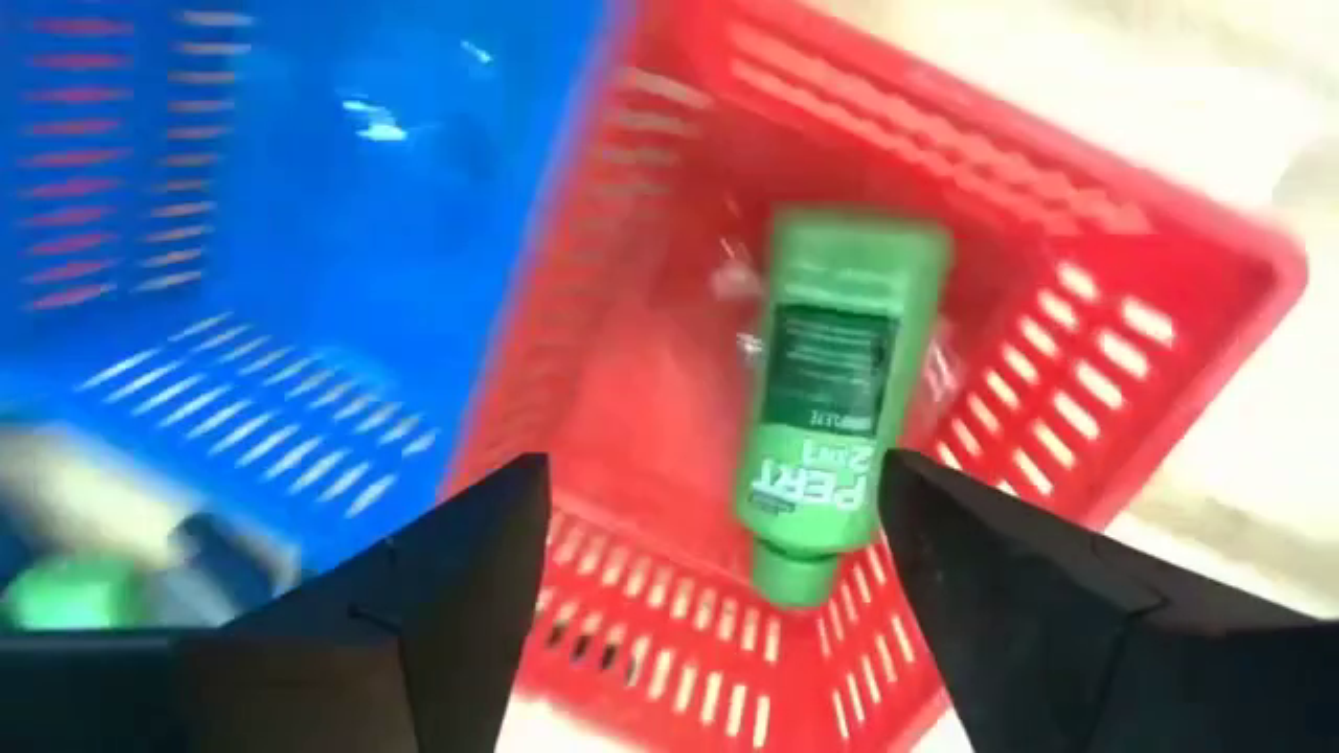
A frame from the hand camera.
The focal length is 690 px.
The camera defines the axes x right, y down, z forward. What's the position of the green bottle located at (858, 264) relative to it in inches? [1.6, -0.9, 5.6]
